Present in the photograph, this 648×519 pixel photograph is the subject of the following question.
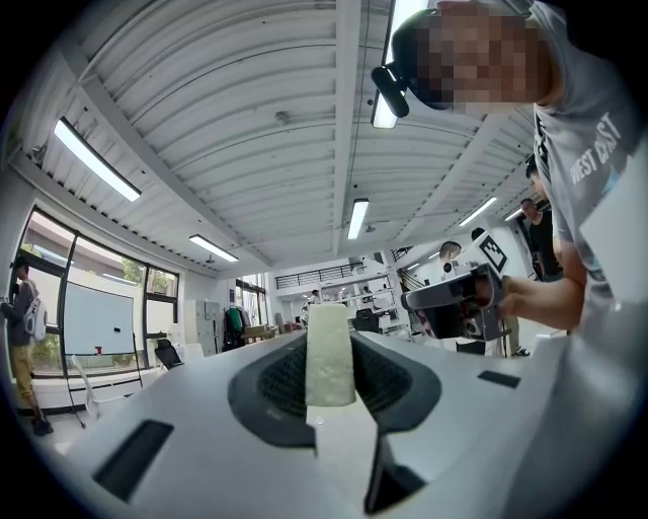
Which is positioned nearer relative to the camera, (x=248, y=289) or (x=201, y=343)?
(x=201, y=343)

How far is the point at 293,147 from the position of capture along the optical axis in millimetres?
1397

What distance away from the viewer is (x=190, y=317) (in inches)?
107.35

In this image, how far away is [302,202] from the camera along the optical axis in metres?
2.287

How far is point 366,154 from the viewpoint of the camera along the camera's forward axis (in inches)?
63.81

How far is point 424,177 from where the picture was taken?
6.858 feet

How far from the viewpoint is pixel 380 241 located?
440.2 cm

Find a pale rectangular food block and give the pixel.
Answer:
(329, 356)

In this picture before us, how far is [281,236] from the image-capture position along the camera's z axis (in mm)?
3033

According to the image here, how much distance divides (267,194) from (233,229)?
1.125m

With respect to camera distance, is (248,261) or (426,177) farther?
(248,261)

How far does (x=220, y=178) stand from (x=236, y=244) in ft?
4.975

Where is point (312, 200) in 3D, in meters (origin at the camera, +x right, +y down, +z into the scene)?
(-0.221, -0.912, 2.287)

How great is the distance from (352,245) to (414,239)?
1.990m

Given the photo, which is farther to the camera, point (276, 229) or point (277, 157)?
point (276, 229)

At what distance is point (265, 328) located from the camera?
14.808ft

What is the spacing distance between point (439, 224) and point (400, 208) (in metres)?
2.108

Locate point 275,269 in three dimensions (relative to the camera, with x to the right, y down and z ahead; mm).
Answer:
(-1490, 309, 4365)
